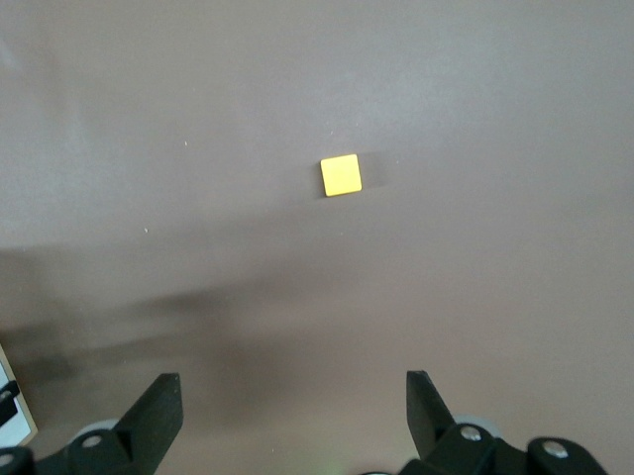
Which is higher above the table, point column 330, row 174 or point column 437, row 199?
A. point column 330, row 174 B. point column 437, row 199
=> A.
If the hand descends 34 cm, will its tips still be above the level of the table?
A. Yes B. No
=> A.
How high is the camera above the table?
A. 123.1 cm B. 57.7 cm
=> B.
